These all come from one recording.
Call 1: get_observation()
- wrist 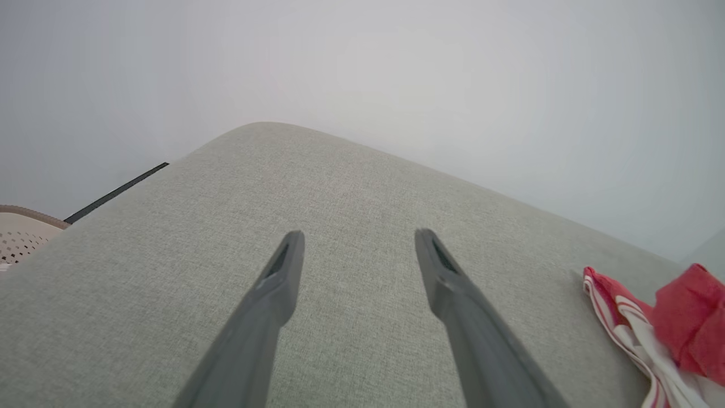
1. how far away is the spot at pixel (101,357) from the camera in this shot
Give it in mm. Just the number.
153
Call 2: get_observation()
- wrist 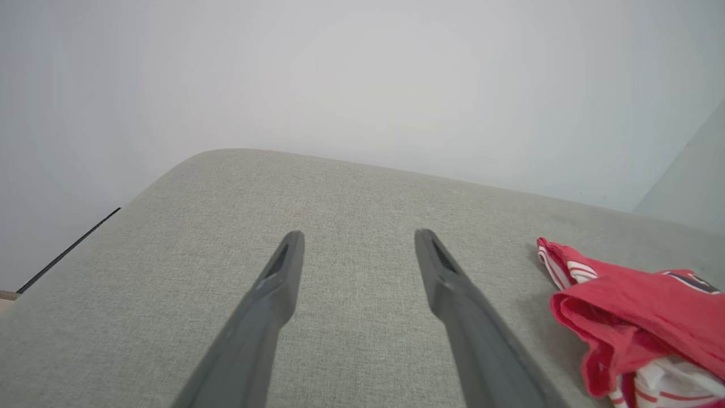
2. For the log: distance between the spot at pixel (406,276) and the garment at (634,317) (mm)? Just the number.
169
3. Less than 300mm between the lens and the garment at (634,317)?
yes
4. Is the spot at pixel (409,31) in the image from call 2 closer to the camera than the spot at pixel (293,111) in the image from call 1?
yes
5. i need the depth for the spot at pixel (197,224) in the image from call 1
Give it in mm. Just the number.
246
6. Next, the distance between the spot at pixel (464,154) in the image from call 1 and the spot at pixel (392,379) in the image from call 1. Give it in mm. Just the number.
504
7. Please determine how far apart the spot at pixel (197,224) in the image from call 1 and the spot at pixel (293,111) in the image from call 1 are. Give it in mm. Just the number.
422
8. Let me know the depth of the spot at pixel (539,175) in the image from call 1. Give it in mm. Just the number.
588
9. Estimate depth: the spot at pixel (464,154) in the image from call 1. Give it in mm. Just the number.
592
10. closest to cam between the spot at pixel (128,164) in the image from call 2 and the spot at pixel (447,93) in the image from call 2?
spot at pixel (447,93) in the image from call 2
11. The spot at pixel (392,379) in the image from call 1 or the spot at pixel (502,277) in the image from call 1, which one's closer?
spot at pixel (392,379) in the image from call 1
